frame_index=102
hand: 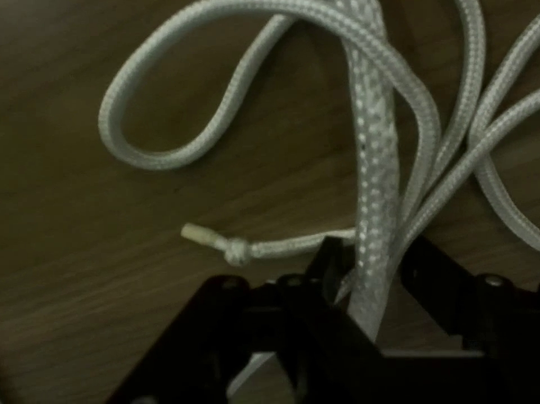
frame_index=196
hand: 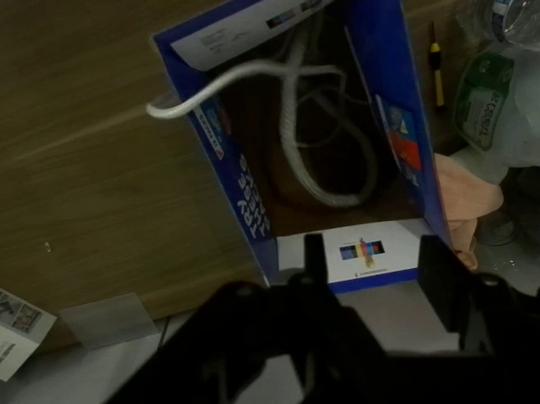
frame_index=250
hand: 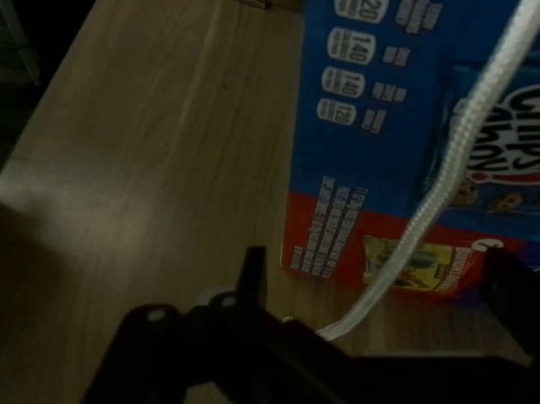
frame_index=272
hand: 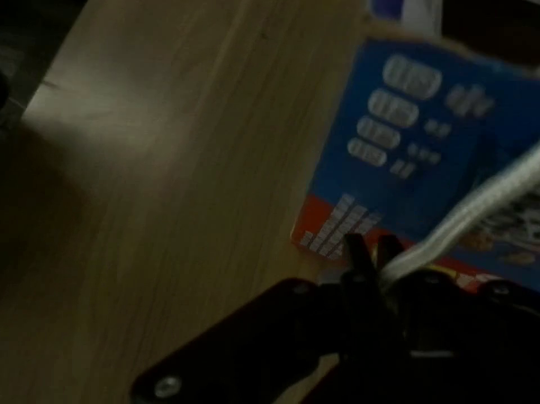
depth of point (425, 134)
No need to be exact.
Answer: 0.12 m
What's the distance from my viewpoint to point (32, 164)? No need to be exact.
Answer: 0.31 m
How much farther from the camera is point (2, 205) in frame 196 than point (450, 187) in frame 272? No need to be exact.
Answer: 0.47 m
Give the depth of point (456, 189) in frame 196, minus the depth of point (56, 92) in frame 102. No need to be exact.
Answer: 0.28 m
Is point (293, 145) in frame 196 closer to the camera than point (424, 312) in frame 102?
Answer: No
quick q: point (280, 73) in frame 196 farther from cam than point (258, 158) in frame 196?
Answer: No
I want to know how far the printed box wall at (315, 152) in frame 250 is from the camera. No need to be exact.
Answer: 0.16 m
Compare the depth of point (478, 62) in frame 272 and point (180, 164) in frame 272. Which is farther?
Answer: Point (180, 164) in frame 272
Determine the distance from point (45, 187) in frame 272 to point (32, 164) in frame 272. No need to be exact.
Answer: 0.02 m
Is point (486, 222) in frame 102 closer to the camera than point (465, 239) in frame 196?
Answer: Yes
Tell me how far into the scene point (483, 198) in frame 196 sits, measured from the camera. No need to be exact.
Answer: 0.43 m
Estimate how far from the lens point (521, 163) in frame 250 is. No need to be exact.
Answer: 0.14 m
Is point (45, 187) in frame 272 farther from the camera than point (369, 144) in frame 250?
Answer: Yes
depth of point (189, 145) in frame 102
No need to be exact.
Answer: 0.16 m
